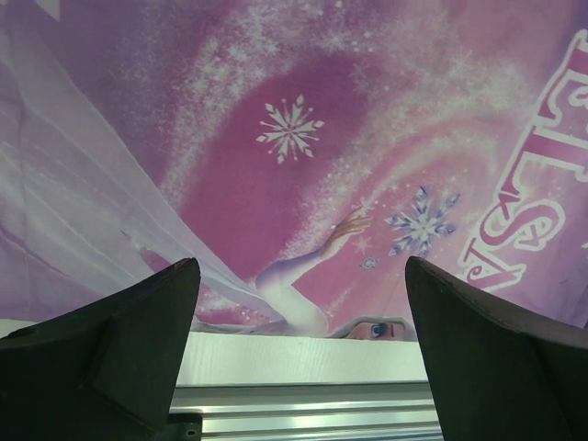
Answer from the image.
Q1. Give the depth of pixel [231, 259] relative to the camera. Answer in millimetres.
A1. 273 millimetres

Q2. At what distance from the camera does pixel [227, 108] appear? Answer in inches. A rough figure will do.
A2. 9 inches

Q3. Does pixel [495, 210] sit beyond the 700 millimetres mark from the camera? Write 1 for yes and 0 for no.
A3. 0

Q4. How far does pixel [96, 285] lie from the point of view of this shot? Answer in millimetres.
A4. 262 millimetres

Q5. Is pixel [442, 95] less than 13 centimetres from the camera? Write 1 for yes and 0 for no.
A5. 0

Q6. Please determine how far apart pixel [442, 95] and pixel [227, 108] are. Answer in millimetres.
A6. 142 millimetres

